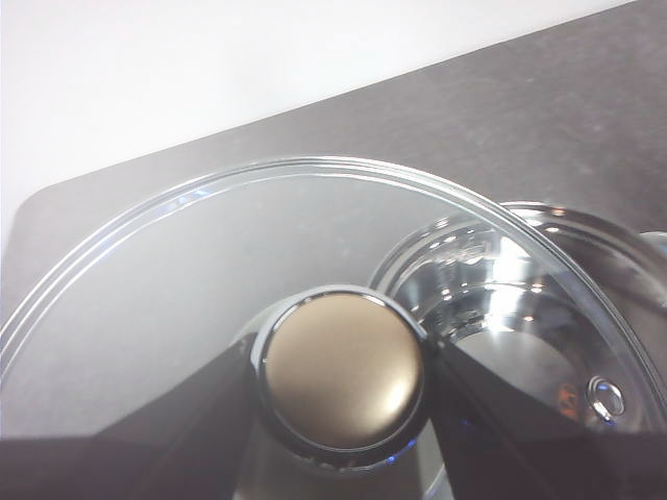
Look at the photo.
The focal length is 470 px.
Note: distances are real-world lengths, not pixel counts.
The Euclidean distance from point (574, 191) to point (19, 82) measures 74.8 centimetres.
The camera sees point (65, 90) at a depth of 67.5 centimetres.
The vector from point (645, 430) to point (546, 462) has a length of 12.7 centimetres.
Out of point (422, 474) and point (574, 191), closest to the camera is point (422, 474).
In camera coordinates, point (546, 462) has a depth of 6.7 centimetres.
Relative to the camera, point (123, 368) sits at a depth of 50.9 centimetres.
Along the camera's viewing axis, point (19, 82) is 65.2 centimetres out.
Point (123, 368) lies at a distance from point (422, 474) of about 45.0 centimetres.
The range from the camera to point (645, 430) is 16.3 centimetres.
